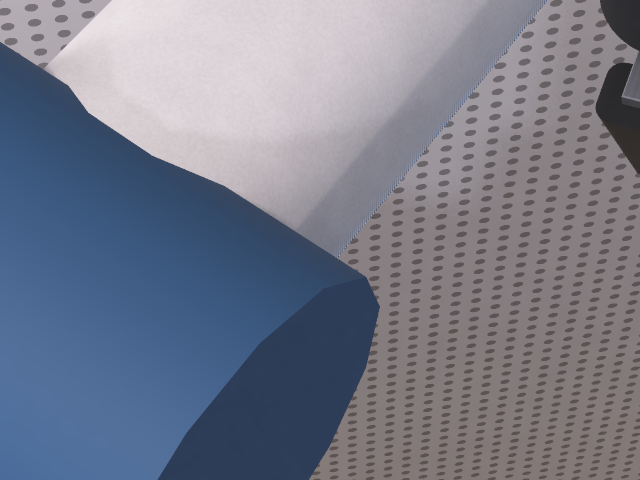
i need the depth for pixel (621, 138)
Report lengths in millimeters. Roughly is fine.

855

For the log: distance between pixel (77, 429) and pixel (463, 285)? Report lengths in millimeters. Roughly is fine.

953

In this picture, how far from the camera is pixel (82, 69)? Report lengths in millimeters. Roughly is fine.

504

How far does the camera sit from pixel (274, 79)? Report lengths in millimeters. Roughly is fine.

505

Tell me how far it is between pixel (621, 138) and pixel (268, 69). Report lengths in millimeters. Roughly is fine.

369

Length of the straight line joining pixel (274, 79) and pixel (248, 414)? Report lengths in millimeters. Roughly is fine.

79

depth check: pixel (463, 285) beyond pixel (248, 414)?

Yes

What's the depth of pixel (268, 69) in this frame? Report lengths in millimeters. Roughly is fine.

505

